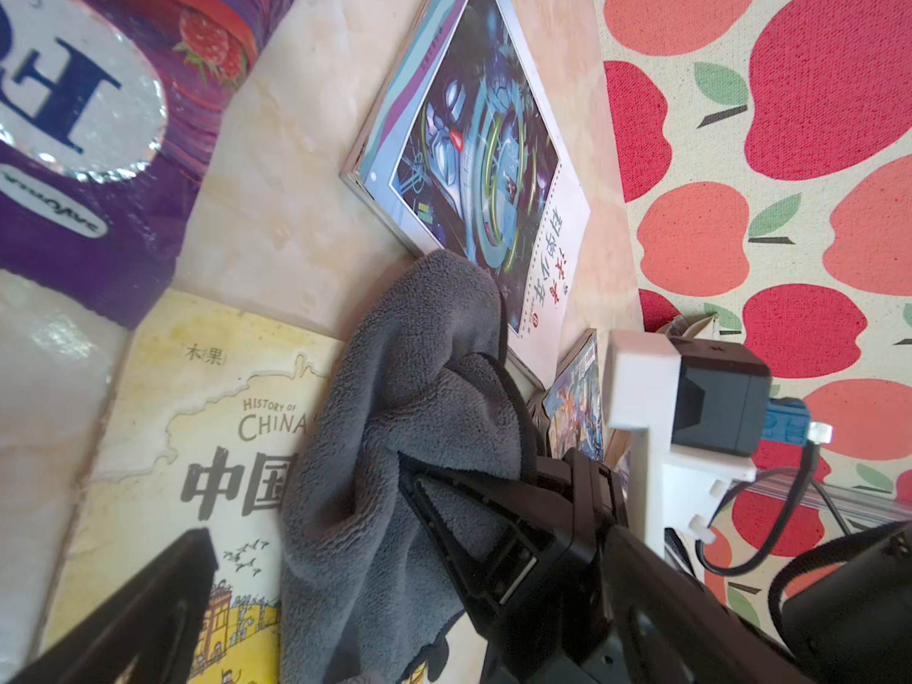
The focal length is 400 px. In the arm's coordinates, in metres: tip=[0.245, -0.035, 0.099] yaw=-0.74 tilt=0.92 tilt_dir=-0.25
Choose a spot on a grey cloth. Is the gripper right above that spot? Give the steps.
Grey cloth: pixel (421, 399)
Going straight down, the gripper lands at: (235, 447)
Error right in the image ≈ 0.062 m
Error up in the image ≈ 0.011 m
Image right, in the arm's axes = (cos(yaw), sin(yaw)) = (cos(-0.74), sin(-0.74)) = (0.738, -0.674)
Image up, in the arm's axes = (-sin(yaw), cos(yaw)) = (0.674, 0.738)
Move = error right × image right + error up × image up = 0.062 × (0.738, -0.674) + 0.011 × (0.674, 0.738) = (0.053, -0.034) m
New position = tip + move = (0.245, -0.035) + (0.053, -0.034) = (0.298, -0.069) m
Length of the move = √(0.053² + (-0.034)²) = 0.063 m
Lined up (within 0.02 m)? 0.063 ≥ 0.02, so no
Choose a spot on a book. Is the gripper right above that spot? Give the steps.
Book: pixel (457, 163)
Going straight down, the gripper lands at: (235, 447)
Error right in the image ≈ 0.139 m
Error up in the image ≈ 0.123 m
Image right, in the arm's axes = (cos(yaw), sin(yaw)) = (cos(-0.74), sin(-0.74)) = (0.738, -0.674)
Image up, in the arm's axes = (-sin(yaw), cos(yaw)) = (0.674, 0.738)
Move = error right × image right + error up × image up = 0.139 × (0.738, -0.674) + 0.123 × (0.674, 0.738) = (0.185, -0.003) m
New position = tip + move = (0.245, -0.035) + (0.185, -0.003) = (0.430, -0.038) m
Length of the move = √(0.185² + (-0.003)²) = 0.185 m
Lined up (within 0.02 m)? 0.185 ≥ 0.02, so no
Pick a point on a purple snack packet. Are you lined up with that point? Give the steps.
Purple snack packet: pixel (36, 86)
Going straight down, the gripper lands at: (235, 447)
Error right in the image ≈ -0.051 m
Error up in the image ≈ 0.099 m
Image right, in the arm's axes = (cos(yaw), sin(yaw)) = (cos(-0.74), sin(-0.74)) = (0.738, -0.674)
Image up, in the arm's axes = (-sin(yaw), cos(yaw)) = (0.674, 0.738)
Move = error right × image right + error up × image up = -0.051 × (0.738, -0.674) + 0.099 × (0.674, 0.738) = (0.029, 0.107) m
New position = tip + move = (0.245, -0.035) + (0.029, 0.107) = (0.274, 0.072) m
Length of the move = √(0.029² + 0.107²) = 0.111 m
Lined up (within 0.02 m)? 0.111 ≥ 0.02, so no
